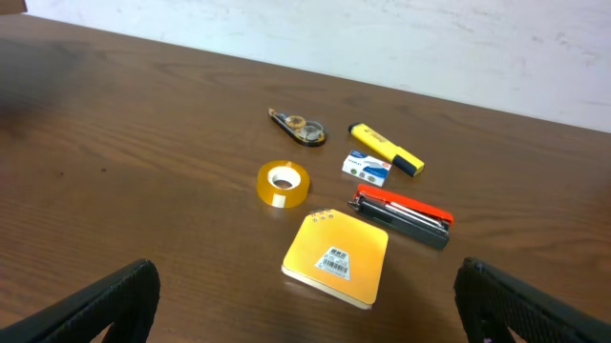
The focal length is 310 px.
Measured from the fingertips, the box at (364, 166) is 0.29 m away.
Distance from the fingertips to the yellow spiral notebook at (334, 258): 0.18 m.
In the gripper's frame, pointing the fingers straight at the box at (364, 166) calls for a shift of 0.07 m to the right and 0.08 m down.
